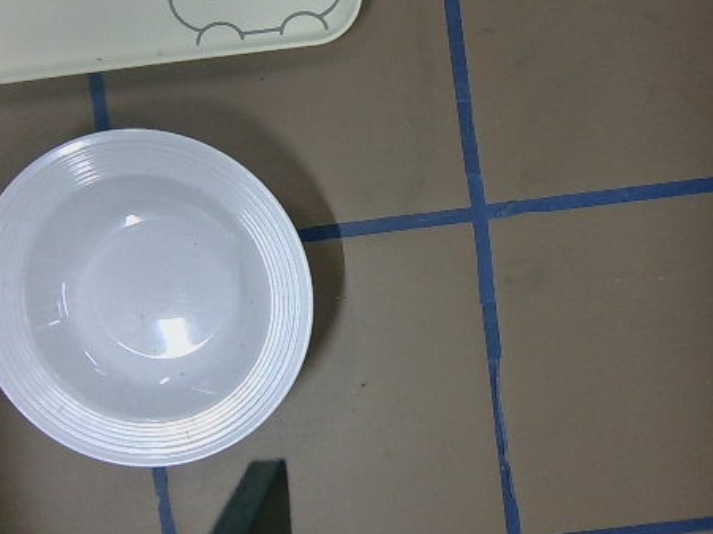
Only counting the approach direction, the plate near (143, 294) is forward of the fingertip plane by 33.6 centimeters.
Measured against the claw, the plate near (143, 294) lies left.
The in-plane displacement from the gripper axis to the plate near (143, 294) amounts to 22.4 centimeters left and 3.9 centimeters down.
